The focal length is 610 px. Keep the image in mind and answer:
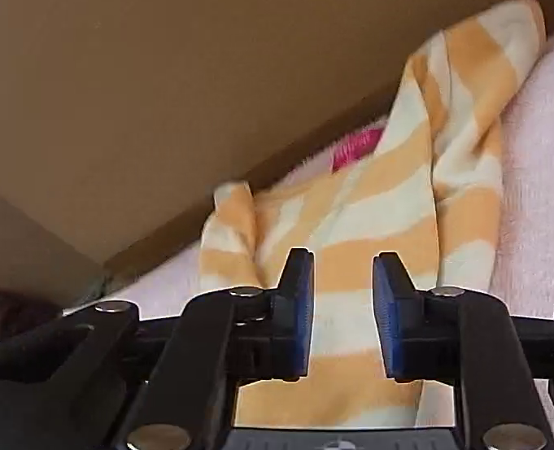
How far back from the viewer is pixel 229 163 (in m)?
0.437

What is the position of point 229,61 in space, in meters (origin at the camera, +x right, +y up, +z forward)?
(-0.030, 0.100, 0.364)

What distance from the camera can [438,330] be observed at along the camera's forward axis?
9.9cm

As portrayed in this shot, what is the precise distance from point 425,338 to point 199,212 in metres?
0.401

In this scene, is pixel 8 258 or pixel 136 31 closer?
pixel 136 31

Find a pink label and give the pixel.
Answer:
(356,150)

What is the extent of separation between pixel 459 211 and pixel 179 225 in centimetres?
30.9

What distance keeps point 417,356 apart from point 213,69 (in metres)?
0.304

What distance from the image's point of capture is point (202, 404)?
7.1 cm

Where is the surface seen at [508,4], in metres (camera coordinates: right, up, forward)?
(0.115, 0.108, 0.274)

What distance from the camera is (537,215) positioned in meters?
0.221

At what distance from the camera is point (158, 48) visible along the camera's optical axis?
36.9cm

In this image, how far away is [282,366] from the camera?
0.103 metres

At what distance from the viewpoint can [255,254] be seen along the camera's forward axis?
0.368 meters

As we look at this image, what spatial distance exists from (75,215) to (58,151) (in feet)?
0.258

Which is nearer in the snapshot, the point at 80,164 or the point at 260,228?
the point at 260,228

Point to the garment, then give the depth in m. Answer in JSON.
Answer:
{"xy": [401, 172], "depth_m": 0.290}

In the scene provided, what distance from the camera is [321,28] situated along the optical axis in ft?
1.079

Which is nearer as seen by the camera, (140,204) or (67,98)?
(67,98)
